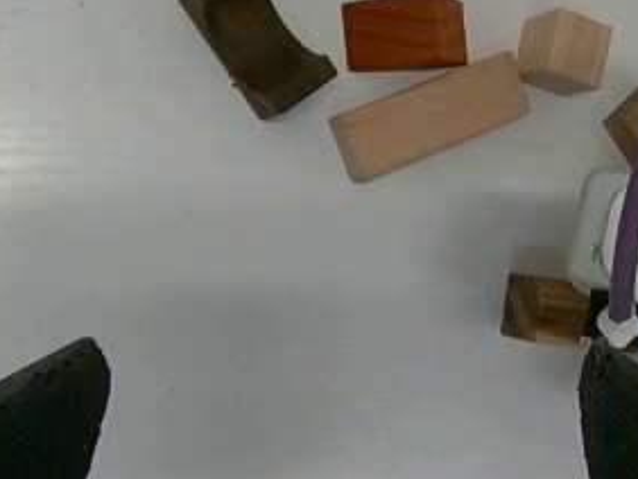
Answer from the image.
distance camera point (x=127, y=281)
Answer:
0.356m from the camera.
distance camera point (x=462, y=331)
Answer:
0.407m from the camera.
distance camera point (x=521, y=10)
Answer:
0.412m from the camera.
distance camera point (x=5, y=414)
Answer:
0.115m from the camera.
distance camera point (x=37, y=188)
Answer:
0.344m from the camera.
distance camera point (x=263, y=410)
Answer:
0.376m from the camera.
